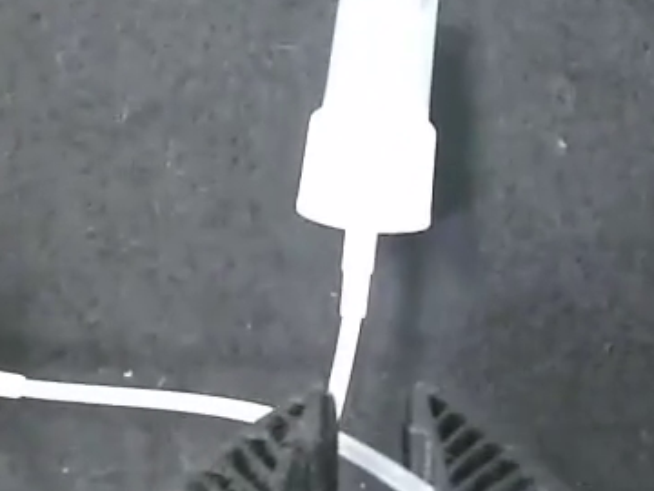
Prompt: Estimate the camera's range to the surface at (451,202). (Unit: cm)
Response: About 15.1 cm.

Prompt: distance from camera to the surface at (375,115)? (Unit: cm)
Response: About 14.1 cm.

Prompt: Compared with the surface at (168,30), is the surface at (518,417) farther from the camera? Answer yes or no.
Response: No.

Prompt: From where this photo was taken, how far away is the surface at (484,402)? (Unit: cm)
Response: About 14.5 cm.

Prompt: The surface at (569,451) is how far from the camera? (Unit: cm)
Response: About 13.9 cm.

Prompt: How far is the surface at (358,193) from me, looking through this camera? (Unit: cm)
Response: About 14.0 cm.

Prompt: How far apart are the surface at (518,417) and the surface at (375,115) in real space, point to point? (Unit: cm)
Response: About 5.9 cm.

